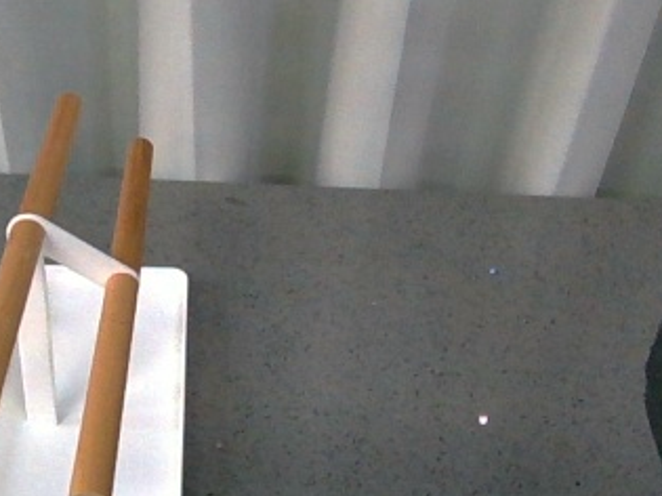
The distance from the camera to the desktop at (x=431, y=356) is 54 cm.
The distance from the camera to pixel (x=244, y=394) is 49 cm.
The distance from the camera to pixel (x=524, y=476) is 48 cm.
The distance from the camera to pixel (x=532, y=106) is 69 cm.
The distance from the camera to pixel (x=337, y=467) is 46 cm.
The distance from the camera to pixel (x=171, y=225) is 62 cm.
